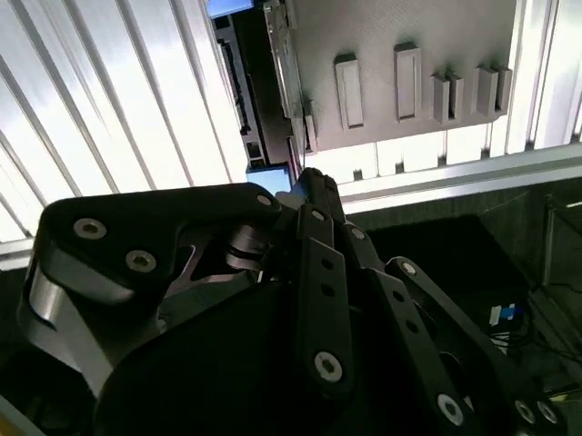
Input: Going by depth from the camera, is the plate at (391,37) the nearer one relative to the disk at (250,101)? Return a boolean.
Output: False
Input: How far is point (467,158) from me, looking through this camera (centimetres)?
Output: Somewhere near 33 cm.
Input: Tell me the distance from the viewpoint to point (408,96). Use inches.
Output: Its depth is about 11 in.
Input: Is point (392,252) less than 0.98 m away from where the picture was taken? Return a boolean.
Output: False
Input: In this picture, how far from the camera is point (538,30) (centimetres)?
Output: I'd say 28 cm.
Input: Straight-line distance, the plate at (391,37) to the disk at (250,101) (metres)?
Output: It comes to 0.17 m.
